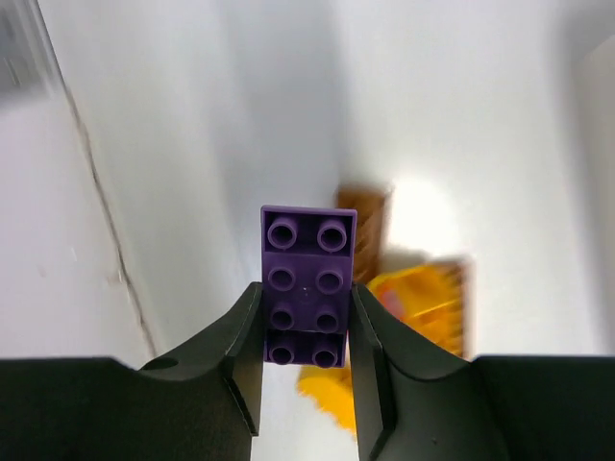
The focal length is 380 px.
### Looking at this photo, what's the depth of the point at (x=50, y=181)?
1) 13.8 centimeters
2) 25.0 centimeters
2

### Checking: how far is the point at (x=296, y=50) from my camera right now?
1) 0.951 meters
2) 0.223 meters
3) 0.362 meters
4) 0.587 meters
2

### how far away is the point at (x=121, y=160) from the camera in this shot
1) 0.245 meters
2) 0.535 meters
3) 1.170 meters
1

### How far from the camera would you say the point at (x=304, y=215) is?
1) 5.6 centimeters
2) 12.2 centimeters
2

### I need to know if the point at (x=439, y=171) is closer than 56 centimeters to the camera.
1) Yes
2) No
1

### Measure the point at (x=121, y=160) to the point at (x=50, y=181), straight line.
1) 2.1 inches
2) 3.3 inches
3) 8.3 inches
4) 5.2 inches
1

